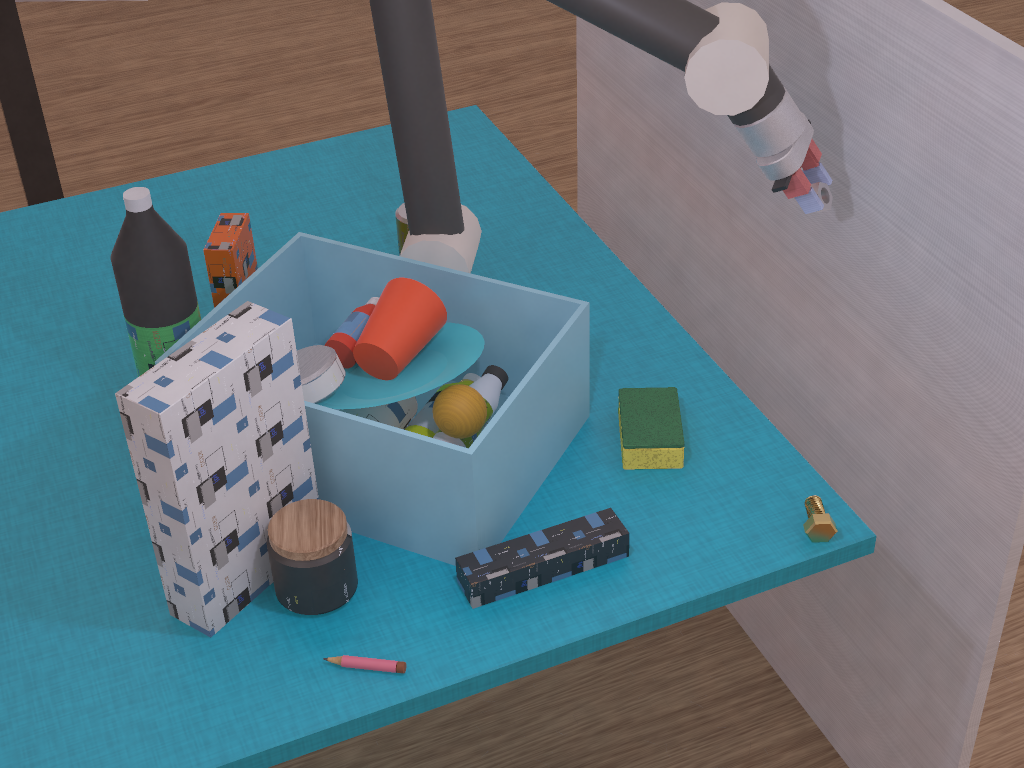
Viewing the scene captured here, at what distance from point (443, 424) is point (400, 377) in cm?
9.4

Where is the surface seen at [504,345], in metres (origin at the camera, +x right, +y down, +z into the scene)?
(-0.009, -0.047, 1.804)

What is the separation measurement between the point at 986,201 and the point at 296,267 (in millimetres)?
833

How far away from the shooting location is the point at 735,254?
7.181 ft

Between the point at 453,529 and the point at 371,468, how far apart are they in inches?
4.34

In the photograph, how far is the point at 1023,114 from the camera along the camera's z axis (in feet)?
4.969

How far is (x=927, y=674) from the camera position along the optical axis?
199.8 cm

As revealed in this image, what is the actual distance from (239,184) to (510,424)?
913 mm

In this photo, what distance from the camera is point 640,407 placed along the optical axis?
1.766 metres

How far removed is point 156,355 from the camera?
69.01 inches

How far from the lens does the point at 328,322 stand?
1.921 metres

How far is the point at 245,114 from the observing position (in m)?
4.136

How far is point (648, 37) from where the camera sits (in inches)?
64.38

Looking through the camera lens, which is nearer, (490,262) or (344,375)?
(344,375)

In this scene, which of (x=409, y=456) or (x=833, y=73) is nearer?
(x=409, y=456)

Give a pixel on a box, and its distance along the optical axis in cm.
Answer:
(219, 460), 145.7 cm

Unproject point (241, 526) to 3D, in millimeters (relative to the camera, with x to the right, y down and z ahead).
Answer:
(-280, 148, 1524)

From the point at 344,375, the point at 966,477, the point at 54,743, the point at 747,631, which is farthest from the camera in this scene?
the point at 747,631
